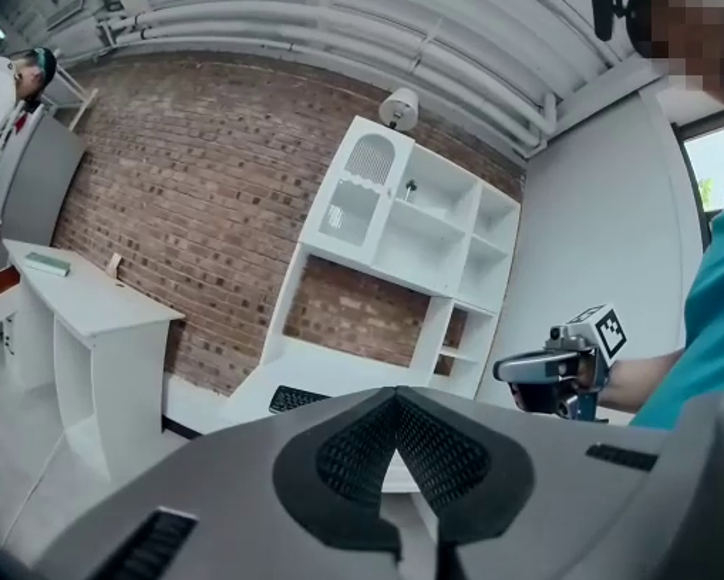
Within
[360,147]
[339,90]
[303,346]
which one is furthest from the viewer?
[339,90]

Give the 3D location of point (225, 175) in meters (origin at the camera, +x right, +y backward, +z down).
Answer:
(-0.786, -1.054, -0.631)

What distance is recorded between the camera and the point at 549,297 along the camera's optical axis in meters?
0.968

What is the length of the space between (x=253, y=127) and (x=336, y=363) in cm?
144.0

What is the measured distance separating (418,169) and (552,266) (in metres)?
0.985

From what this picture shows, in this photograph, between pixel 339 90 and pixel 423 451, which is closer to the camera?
pixel 423 451

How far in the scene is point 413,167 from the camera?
1.021m

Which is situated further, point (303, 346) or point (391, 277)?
point (303, 346)

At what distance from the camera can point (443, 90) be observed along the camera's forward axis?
104.6 centimetres

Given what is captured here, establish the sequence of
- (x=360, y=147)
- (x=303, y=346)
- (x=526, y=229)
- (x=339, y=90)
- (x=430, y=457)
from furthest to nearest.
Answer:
(x=526, y=229) > (x=339, y=90) > (x=303, y=346) > (x=360, y=147) > (x=430, y=457)

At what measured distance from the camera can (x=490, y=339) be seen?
950 mm

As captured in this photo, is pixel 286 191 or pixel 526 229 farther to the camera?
pixel 526 229

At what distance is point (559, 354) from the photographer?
188mm

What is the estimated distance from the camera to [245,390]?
1.953 feet

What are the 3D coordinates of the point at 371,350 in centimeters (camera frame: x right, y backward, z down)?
(5.0, -116.8, 33.4)

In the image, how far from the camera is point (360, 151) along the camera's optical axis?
2.762ft

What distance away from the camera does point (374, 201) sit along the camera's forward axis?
855mm

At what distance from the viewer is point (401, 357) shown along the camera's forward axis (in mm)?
1192

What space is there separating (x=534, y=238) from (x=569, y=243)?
0.294 meters

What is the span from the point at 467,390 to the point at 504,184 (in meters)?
1.476

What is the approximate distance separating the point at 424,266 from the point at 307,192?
0.755m

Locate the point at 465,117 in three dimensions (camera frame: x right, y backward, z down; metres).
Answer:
(0.716, -1.197, -1.278)

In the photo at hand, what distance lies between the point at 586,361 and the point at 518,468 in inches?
10.63
